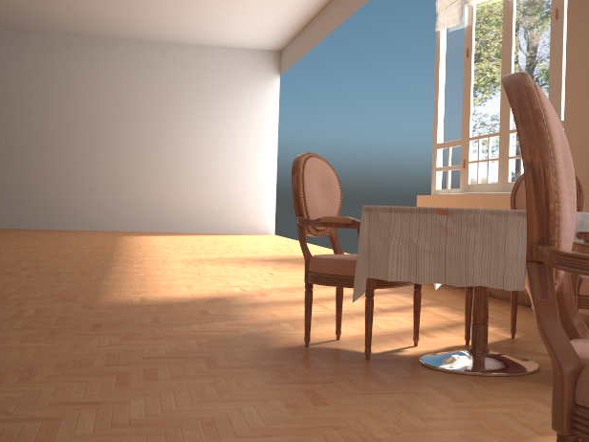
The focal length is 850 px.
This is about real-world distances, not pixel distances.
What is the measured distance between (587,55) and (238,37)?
521 inches

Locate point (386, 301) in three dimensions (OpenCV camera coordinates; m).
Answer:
(0.66, 0.57, 6.03)

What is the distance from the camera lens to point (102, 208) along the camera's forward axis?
17.8 metres

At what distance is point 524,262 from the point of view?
10.4 ft

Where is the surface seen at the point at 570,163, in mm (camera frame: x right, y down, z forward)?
(531, -111, 1602)

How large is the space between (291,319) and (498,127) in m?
2.83

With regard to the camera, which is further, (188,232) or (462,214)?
(188,232)

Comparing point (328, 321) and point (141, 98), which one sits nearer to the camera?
point (328, 321)

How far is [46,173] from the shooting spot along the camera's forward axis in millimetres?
17596

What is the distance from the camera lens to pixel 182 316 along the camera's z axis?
16.4 feet

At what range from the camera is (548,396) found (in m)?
3.07

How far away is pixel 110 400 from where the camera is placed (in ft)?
9.48

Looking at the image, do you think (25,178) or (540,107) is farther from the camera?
(25,178)

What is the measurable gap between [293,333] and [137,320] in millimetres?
942

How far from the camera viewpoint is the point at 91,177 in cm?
1776

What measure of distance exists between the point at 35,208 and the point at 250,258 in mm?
8685

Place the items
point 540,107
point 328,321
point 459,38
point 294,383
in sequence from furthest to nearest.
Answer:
point 459,38
point 328,321
point 294,383
point 540,107

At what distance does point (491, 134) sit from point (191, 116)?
39.0 feet

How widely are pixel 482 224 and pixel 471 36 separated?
457cm

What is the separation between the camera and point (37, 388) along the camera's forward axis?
3042mm

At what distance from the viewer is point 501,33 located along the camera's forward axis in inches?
268

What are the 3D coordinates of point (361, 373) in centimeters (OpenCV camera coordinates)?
(27, 61, 342)

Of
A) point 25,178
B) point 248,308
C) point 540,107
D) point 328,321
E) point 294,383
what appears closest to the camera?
point 540,107
